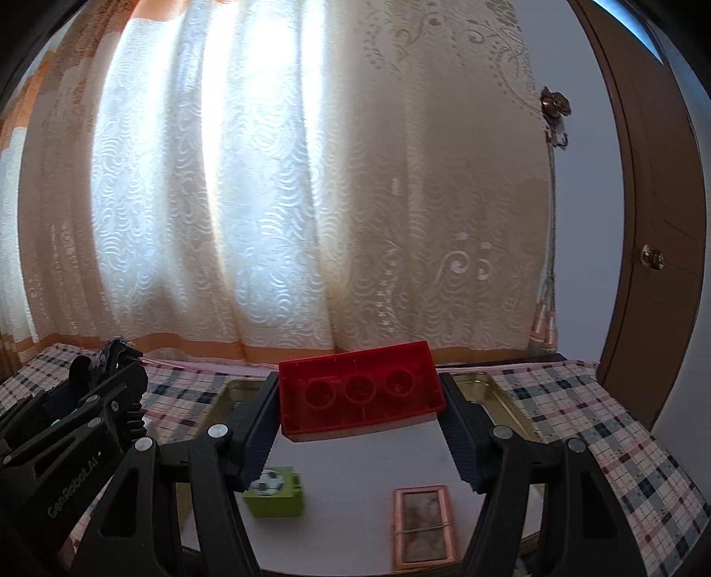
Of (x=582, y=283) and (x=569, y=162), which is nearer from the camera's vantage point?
(x=569, y=162)

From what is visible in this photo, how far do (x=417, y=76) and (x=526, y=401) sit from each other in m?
0.436

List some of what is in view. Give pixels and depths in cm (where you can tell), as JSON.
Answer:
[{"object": "door", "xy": [657, 222]}, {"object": "white floor", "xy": [363, 470], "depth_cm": 21.2}, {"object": "red toy brick", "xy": [360, 393], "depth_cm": 10.1}]

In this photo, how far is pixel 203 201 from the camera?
0.988 ft

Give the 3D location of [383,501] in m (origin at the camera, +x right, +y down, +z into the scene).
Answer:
(0.020, 0.158, 0.178)

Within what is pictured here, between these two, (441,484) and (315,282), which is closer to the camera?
(441,484)

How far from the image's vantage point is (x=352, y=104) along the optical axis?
27.1cm

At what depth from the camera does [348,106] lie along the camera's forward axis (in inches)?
10.74

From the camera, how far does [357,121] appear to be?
10.99 inches

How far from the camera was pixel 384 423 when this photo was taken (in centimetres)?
9.3

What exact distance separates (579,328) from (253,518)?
25.13 inches

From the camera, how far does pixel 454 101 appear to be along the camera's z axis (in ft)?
0.826

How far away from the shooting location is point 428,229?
12.52 inches

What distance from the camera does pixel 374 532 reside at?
0.492 ft

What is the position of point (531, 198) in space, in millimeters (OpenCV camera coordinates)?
(237, -147, 297)

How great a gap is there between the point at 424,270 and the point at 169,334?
437 mm

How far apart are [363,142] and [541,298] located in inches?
15.24

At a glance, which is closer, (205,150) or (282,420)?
(282,420)
